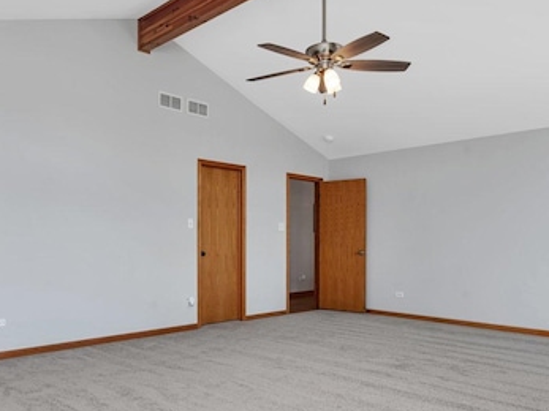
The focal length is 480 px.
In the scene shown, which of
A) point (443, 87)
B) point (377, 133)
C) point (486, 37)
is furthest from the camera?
point (377, 133)

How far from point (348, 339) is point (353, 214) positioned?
2753mm

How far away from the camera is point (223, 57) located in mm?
6248

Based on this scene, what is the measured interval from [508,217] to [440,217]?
0.90 m

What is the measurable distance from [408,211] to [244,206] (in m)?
2.46

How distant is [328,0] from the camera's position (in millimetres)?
4784

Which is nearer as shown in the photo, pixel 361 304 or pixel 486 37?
pixel 486 37

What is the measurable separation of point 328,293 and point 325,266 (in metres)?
0.46

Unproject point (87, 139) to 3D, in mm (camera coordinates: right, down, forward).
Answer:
(-2016, -695, 5194)

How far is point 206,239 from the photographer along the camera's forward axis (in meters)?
6.48

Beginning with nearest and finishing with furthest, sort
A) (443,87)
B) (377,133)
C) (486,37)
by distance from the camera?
(486,37), (443,87), (377,133)

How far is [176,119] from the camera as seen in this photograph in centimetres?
611

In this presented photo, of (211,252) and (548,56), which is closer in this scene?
(548,56)

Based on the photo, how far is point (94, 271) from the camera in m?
5.12

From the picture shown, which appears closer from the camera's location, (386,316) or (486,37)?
(486,37)

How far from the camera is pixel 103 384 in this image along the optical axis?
143 inches

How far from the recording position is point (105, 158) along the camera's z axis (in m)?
5.33

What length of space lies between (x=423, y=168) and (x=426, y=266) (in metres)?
1.42

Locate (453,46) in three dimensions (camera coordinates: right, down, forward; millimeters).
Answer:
(1762, -1557, 5121)

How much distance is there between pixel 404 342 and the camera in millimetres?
5450

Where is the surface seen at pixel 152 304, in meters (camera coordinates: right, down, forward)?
(-1.46, 1.19, 5.64)

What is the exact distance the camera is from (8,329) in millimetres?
4445

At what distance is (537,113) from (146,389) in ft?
17.4
